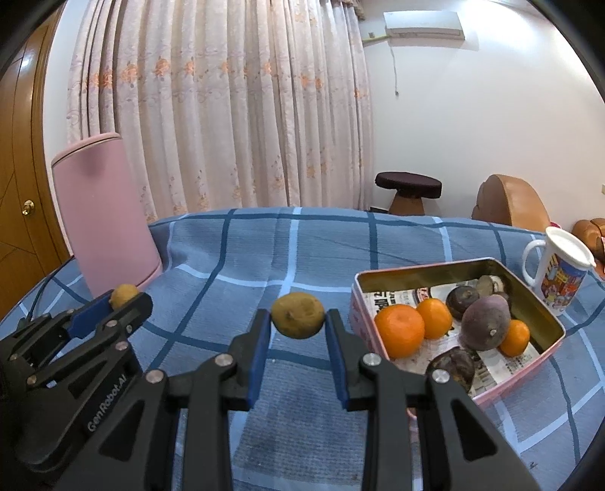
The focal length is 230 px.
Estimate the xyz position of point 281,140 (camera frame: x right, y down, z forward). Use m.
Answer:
(-0.091, -0.755, 1.340)

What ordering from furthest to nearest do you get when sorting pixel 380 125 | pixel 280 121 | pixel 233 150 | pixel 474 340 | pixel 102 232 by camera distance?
pixel 380 125 → pixel 280 121 → pixel 233 150 → pixel 102 232 → pixel 474 340

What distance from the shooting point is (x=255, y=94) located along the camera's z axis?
1088mm

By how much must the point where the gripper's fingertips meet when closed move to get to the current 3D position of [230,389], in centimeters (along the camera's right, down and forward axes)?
(-2.3, 0.7, -6.3)

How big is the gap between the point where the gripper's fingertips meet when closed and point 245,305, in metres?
0.139

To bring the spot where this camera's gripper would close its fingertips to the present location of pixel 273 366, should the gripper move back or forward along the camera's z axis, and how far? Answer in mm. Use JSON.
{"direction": "forward", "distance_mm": 46}

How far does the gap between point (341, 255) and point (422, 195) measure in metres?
1.853

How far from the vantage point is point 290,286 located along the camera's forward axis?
27.3 cm

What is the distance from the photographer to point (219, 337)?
21.3 centimetres

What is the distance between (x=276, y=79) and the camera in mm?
1128

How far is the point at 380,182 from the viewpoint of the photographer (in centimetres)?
183.7

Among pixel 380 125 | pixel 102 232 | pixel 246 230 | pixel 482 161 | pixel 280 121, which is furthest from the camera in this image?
pixel 380 125

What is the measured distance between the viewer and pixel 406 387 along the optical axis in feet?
0.216

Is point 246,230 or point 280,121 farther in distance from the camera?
point 280,121

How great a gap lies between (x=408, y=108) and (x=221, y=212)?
2.439 metres

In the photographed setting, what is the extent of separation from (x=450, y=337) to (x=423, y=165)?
243.5 cm

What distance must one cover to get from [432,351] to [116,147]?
43.4 centimetres

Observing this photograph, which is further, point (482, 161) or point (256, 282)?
point (482, 161)

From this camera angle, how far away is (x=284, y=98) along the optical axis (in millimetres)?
1202

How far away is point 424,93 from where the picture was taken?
161.3 cm

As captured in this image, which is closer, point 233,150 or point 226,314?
point 226,314

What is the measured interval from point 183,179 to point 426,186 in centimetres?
176.6

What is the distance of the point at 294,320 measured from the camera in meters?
0.115

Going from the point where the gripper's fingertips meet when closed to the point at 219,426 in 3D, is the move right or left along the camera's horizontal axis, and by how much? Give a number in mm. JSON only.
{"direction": "left", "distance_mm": 21}

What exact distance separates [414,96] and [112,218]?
2.613 m

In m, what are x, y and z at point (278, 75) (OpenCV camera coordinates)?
(-0.104, -1.152, 1.119)

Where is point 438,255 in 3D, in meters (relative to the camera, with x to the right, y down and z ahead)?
(0.189, -0.005, 0.266)
